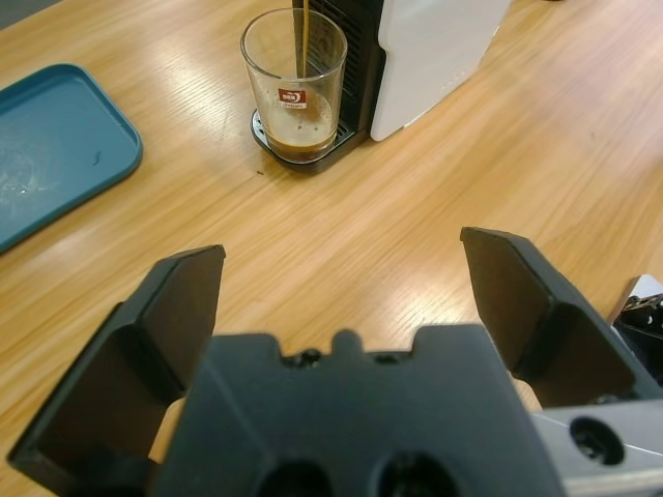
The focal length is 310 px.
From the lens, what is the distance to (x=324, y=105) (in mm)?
230

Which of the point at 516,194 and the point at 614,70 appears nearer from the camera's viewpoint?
the point at 516,194

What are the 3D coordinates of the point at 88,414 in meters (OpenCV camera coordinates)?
(-0.050, 0.029, 0.061)

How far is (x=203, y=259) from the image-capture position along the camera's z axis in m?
0.10

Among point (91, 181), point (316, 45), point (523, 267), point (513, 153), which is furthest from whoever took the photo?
point (513, 153)

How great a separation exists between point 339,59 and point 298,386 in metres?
0.25

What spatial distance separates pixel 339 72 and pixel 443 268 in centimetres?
17.9

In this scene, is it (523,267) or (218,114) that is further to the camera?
(218,114)

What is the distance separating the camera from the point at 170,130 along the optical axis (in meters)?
0.31

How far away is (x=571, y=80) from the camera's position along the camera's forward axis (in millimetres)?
385

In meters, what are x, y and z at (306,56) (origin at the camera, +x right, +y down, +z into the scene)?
(-0.028, -0.184, 0.266)

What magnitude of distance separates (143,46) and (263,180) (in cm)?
22.9

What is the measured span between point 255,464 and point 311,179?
28.5 cm

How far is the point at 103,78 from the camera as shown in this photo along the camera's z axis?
1.059ft

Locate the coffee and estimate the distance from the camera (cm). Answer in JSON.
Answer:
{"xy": [298, 136], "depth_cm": 25.0}

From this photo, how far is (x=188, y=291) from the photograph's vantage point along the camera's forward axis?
93mm

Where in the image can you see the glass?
(295, 85)

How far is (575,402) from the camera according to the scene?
0.07 metres

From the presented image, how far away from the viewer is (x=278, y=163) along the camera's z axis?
305 mm
